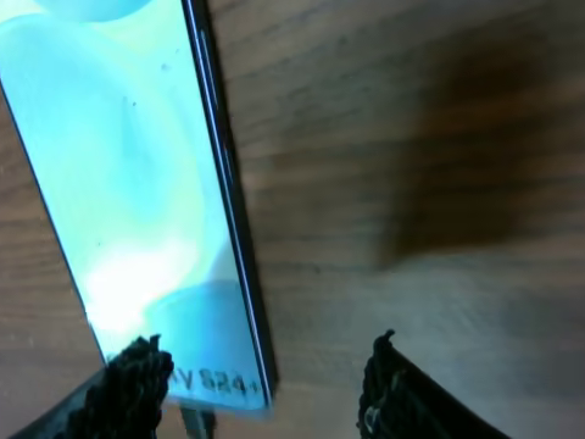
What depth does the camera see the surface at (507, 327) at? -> Its depth is about 11.3 centimeters.
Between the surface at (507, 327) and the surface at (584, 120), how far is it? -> My estimate is 5.7 centimeters.
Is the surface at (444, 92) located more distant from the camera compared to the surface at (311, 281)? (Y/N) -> N
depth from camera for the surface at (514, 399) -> 12.1 centimeters from the camera.
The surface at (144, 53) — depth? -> That's 10.3 centimeters.
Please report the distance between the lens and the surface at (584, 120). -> The surface at (584, 120) sits about 8.9 centimeters away.
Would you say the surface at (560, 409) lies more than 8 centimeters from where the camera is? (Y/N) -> Y
